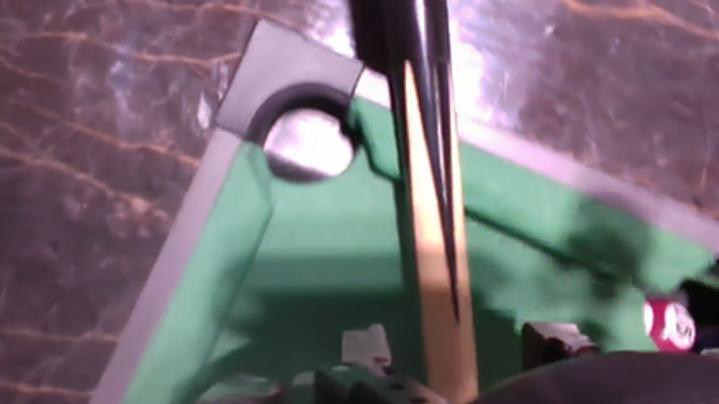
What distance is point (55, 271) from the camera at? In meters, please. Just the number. 0.312
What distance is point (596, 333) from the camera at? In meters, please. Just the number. 0.262
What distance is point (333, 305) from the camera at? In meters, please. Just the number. 0.259
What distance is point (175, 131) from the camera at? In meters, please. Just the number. 0.312
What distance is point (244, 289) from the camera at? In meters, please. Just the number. 0.257
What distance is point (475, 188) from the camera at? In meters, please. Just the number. 0.244
